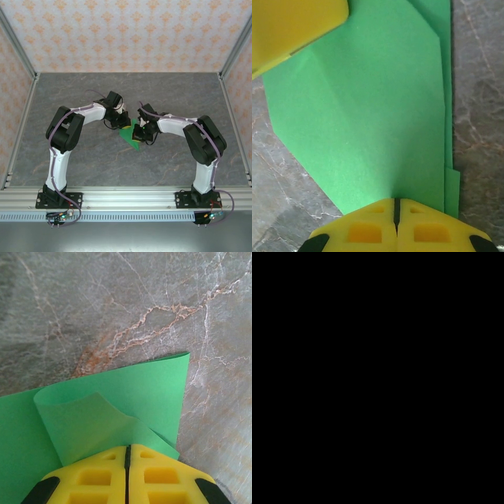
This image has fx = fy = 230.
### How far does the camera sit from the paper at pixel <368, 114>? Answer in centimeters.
8.3 cm

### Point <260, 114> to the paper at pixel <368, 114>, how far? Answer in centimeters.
8.1 cm

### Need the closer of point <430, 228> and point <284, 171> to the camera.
Point <430, 228>

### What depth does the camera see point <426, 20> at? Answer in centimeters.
5.9 cm

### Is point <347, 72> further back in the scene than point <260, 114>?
No

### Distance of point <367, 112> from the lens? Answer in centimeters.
8.3 cm

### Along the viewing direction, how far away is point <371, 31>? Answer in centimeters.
7.0 cm

